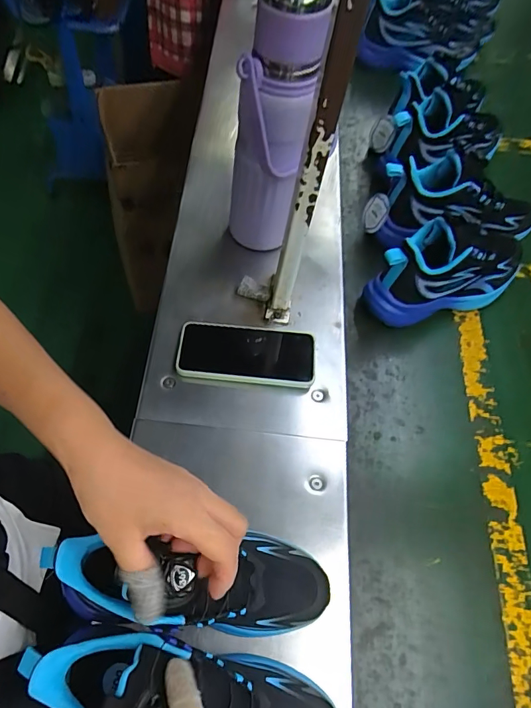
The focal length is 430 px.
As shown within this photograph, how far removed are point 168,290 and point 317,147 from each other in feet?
0.852

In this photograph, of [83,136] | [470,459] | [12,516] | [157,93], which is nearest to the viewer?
[12,516]

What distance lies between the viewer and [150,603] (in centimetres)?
24.1

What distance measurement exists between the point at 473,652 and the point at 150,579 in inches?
13.20

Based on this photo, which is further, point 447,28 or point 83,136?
point 83,136

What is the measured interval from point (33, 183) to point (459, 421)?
6.004 feet

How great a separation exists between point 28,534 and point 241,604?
0.761 feet

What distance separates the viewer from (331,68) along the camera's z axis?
1.251 feet

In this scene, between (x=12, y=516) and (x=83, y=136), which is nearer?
(x=12, y=516)

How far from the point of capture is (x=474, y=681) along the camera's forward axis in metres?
0.370

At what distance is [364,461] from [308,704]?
0.260 metres

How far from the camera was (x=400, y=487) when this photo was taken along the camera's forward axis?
0.478m

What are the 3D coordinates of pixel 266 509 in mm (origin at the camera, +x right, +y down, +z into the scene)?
(-1, 173, 445)

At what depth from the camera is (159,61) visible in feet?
4.526

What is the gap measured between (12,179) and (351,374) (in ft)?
6.175

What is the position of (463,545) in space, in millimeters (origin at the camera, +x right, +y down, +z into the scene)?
(204, 205, 449)

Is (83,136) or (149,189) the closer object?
(149,189)

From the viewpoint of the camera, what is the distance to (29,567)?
1.174 feet

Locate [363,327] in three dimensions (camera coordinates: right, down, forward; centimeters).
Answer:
(12.7, -2.4, 63.0)

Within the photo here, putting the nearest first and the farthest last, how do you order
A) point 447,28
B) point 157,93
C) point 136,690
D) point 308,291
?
point 136,690 < point 308,291 < point 447,28 < point 157,93

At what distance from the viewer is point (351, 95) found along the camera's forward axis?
3.308 ft

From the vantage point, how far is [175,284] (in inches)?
23.91

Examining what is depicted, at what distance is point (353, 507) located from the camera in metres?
0.454
